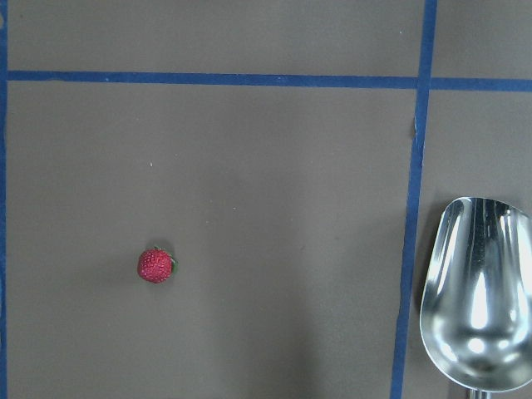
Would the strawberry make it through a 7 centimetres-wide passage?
yes
